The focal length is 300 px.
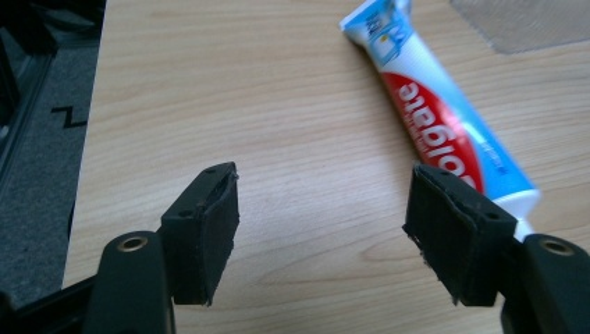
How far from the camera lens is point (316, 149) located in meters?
0.18

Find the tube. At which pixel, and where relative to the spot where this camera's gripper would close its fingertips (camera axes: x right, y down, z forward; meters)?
[447, 125], offset (0.065, -0.028, 0.033)

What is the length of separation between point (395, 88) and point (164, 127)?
5.49 inches

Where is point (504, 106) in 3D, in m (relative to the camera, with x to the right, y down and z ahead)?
(0.142, -0.041, 0.204)

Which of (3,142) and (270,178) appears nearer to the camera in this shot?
(270,178)

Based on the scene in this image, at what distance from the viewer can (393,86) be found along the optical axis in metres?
0.18

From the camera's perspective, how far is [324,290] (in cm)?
13.8

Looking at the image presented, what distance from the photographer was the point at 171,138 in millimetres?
179

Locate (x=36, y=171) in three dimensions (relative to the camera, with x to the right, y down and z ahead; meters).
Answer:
(-0.755, 0.013, 0.874)

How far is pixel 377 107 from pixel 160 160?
13.8cm

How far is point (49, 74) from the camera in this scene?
1071 millimetres

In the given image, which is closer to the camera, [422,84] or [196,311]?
[196,311]

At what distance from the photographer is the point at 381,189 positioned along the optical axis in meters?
0.17

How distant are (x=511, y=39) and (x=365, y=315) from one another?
24.6 centimetres

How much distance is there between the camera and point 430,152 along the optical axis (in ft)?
0.50

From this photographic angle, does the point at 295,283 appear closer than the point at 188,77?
Yes

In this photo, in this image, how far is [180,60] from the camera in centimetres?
21.6

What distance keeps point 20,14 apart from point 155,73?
46.11 inches
